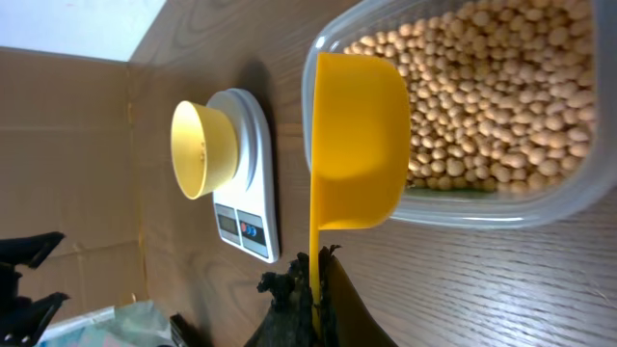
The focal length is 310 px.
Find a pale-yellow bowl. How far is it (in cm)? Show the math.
Pixel: (204, 140)
Edge pixels: (204, 106), (204, 194)
Span in pixels = 194 - 106 = 88 px
Physical span ≈ 10.1 cm
Distance from the camera = focal length * physical span / span in pixels = 310 * 10.1 / 88 = 35.6 cm
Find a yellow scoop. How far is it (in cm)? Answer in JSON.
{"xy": [361, 115], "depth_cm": 9.7}
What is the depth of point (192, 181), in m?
0.416
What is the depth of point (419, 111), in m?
0.174
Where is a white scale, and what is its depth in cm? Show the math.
Pixel: (243, 198)
Edge pixels: (236, 88), (248, 253)
Span in pixels = sqrt((248 - 236)^2 + (253 - 88)^2) = 165 px
Physical span ≈ 21.8 cm
Distance from the camera = focal length * physical span / span in pixels = 310 * 21.8 / 165 = 41.0 cm
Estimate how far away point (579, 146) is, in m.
0.120
